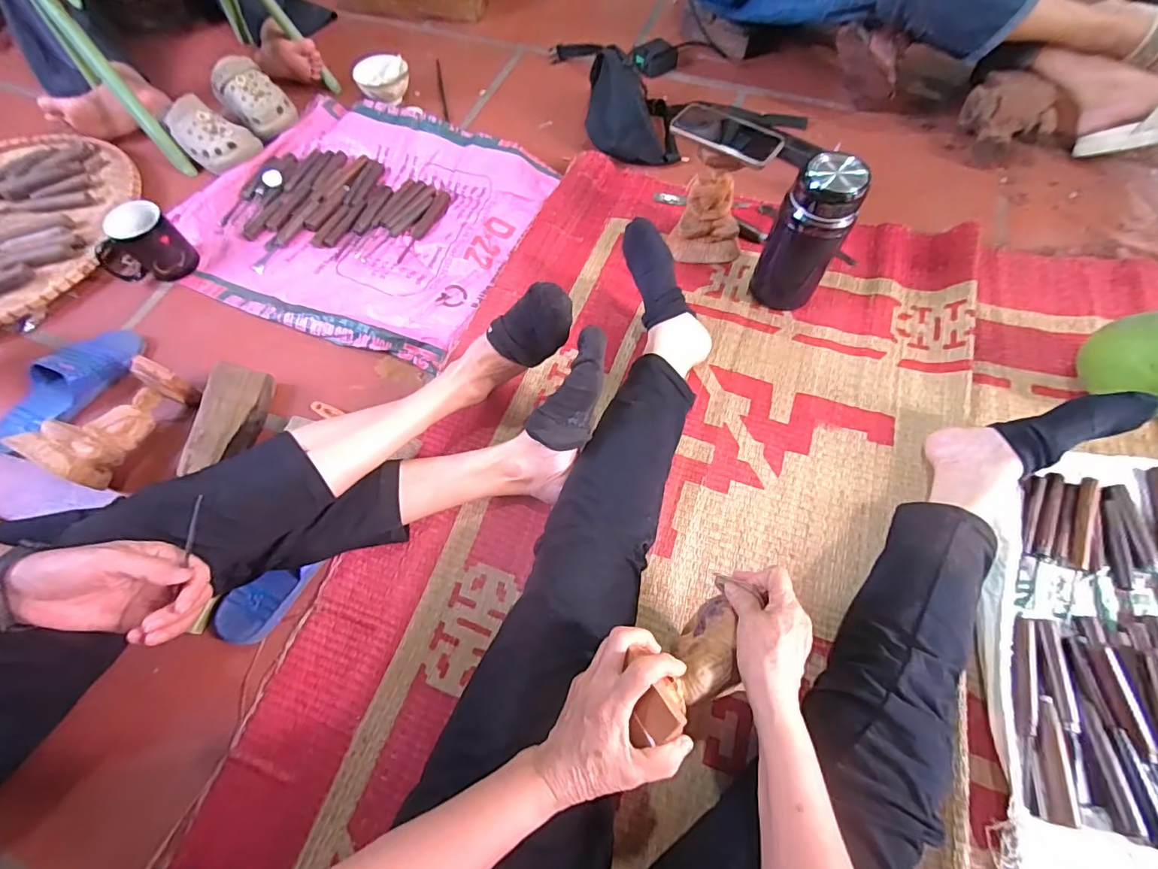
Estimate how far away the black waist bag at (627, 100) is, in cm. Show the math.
Opposite edges: (605, 47), (671, 164)
Real size: about 25.3 cm
Size in the image = sqrt((671 - 605)^2 + (164 - 47)^2) = 134 px
Focal length: about 490 px
Distance = focal length * real size / size in the image = 490 * 25.3 / 134 = 92.5 cm
